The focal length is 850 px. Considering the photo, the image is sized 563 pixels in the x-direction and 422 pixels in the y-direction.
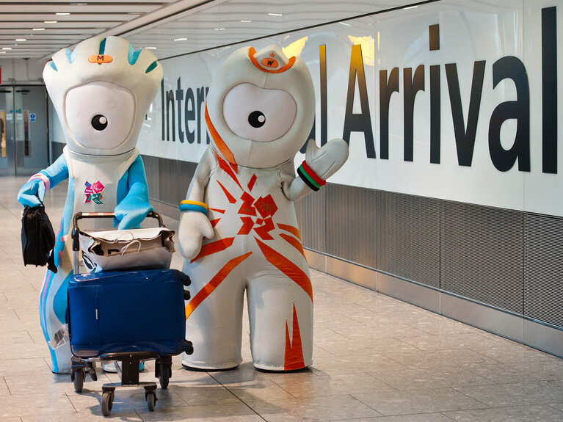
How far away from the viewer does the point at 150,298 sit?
4.53m

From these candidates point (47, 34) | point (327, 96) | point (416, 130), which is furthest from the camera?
point (47, 34)

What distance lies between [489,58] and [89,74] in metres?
2.90

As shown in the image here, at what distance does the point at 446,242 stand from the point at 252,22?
4551 millimetres

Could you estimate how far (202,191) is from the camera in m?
5.43

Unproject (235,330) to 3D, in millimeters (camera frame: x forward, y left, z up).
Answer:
(5396, 292, -756)

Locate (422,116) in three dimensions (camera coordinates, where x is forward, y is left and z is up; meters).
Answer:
(7.22, -1.19, 0.80)

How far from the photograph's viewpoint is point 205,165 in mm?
5469

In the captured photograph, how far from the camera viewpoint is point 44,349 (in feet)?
19.7

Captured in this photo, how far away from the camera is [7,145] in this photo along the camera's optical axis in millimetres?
26610

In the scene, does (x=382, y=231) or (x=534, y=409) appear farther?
(x=382, y=231)

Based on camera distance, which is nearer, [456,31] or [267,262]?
[267,262]

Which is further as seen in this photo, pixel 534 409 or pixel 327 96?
pixel 327 96

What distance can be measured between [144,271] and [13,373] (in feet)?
4.77

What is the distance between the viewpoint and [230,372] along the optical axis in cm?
542

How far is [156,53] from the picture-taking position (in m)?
14.8

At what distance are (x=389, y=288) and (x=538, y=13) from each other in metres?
3.10

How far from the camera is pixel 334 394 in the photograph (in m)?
4.96

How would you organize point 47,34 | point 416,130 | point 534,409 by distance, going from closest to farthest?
1. point 534,409
2. point 416,130
3. point 47,34

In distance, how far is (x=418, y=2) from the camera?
722 cm

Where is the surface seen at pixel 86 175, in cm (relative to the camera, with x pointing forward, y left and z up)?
(538, 123, 23)

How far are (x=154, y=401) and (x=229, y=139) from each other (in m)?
1.66

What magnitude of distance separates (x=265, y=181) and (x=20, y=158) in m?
23.0
